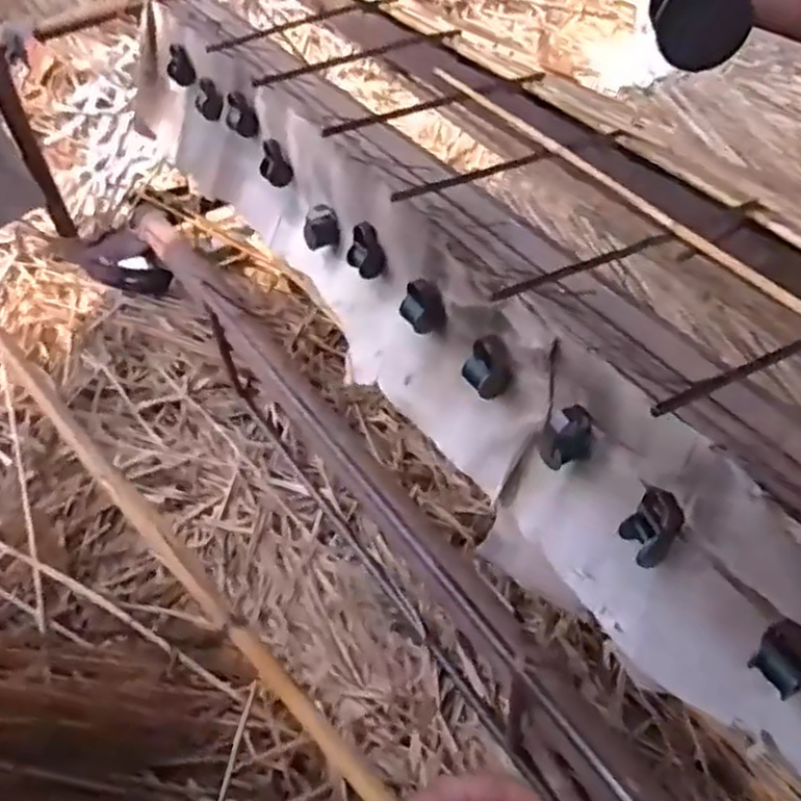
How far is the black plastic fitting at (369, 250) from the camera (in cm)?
122.1
